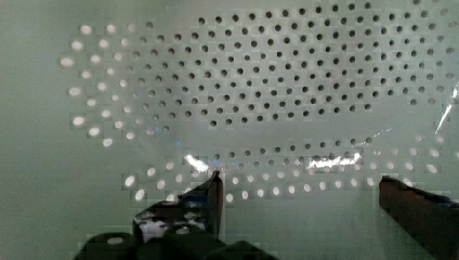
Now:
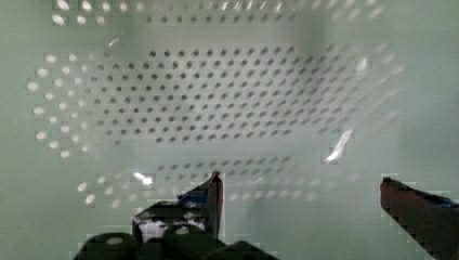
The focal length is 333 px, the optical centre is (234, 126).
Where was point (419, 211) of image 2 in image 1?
on the gripper
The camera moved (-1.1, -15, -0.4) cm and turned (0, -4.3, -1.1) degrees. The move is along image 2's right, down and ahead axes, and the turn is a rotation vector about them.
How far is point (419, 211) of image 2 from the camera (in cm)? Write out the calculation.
In image 1: it moves with the camera, so can't triangulate
Depth by eye ≈ 13.8 cm
